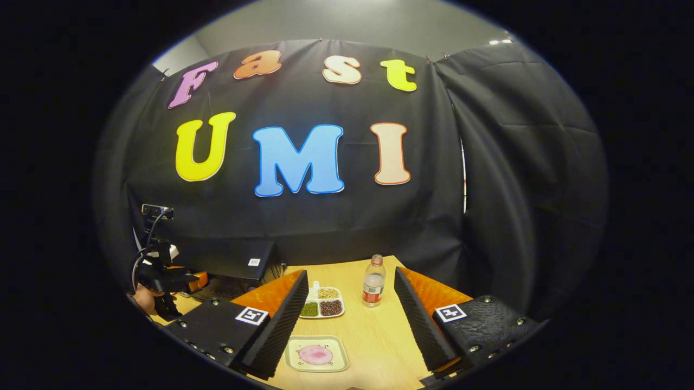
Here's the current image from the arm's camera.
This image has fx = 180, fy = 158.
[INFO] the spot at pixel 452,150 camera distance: 0.732m
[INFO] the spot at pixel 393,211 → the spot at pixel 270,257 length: 0.534m
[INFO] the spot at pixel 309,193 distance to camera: 0.645m
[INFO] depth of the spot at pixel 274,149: 0.583m
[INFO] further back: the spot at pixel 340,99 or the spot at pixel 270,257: the spot at pixel 340,99
